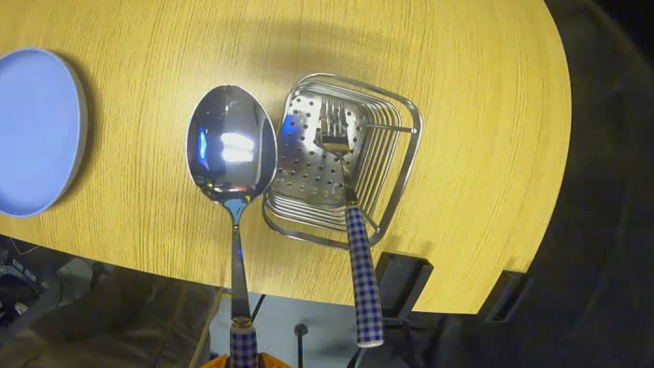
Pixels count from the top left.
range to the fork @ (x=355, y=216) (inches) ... 7.1
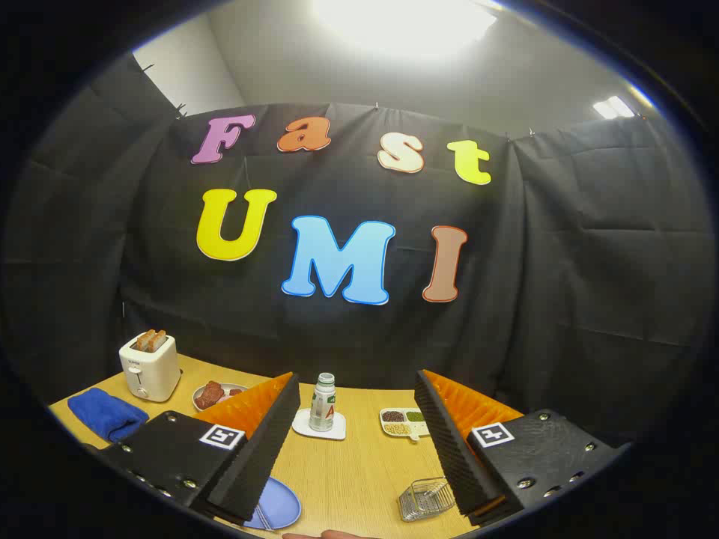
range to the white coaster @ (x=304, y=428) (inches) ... 18.2
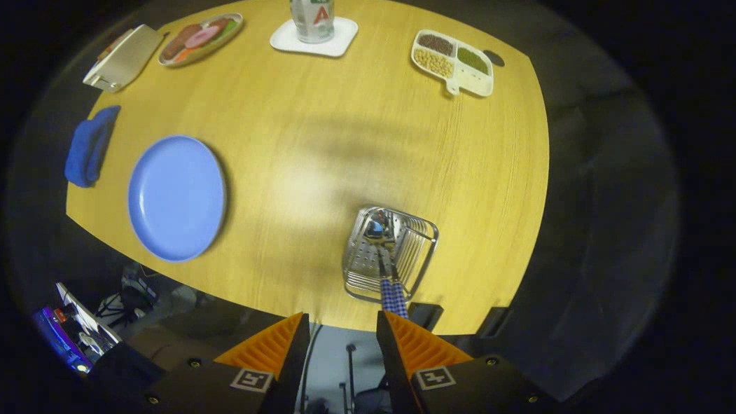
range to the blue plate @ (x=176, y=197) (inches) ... 10.4
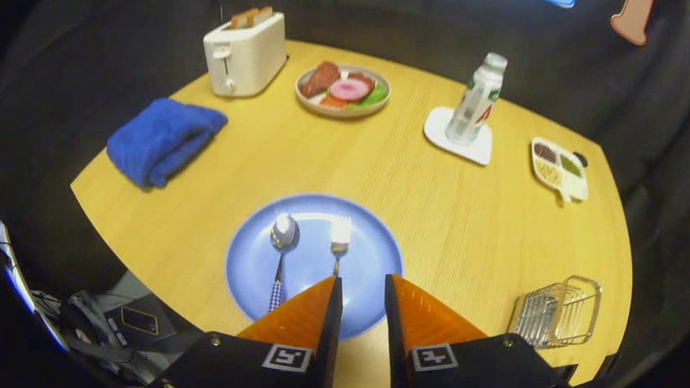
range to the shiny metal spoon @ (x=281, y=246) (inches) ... 11.5
